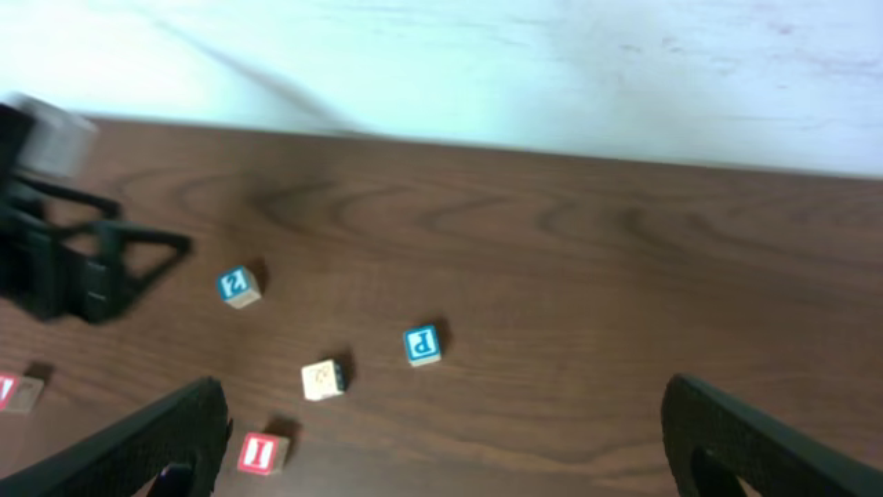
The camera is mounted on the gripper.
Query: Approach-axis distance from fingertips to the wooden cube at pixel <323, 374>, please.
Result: About 26.2 cm
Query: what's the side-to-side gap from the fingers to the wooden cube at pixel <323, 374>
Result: Left: 11.0 cm
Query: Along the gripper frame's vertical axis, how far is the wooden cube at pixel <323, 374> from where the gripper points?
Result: Down: 21.5 cm
